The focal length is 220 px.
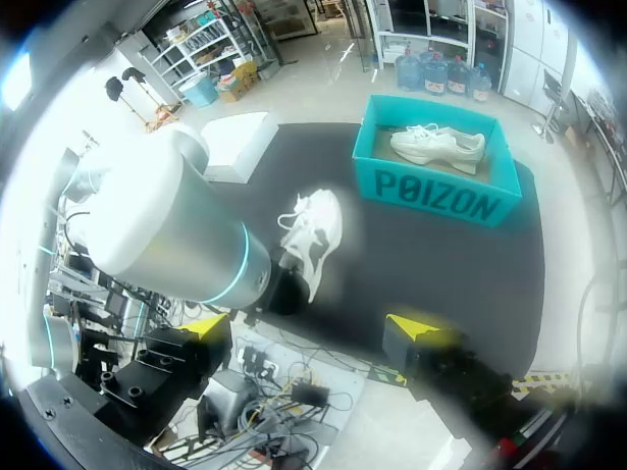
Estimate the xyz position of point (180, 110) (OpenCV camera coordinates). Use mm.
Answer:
(-2925, -2797, 3530)

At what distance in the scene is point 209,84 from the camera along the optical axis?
2.77 m

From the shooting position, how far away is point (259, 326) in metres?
1.22

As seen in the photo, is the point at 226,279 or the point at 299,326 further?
the point at 299,326

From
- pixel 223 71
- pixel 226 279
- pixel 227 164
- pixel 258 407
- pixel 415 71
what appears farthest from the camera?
pixel 223 71

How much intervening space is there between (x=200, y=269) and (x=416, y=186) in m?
0.46

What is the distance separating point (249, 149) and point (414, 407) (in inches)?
57.61

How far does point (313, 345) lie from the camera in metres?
1.08

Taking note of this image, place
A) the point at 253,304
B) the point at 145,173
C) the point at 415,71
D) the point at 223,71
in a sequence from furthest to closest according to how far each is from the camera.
the point at 223,71, the point at 415,71, the point at 253,304, the point at 145,173

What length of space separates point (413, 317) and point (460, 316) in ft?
0.39

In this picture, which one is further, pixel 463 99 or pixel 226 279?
pixel 463 99

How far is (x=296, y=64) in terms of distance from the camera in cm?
272.6

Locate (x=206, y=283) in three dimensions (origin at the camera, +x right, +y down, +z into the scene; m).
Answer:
(-0.078, 0.035, 0.140)

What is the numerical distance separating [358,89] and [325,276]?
233.7 cm

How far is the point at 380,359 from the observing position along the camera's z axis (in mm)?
406

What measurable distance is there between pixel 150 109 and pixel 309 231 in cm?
540.6

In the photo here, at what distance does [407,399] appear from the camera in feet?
2.72

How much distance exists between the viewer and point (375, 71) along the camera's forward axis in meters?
2.09

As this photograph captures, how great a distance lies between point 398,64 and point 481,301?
7.483ft

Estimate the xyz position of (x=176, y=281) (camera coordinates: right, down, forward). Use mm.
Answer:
(-88, 30, 116)

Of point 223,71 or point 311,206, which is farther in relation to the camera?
point 223,71

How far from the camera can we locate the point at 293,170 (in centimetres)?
68.0

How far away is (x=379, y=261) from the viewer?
49.5cm
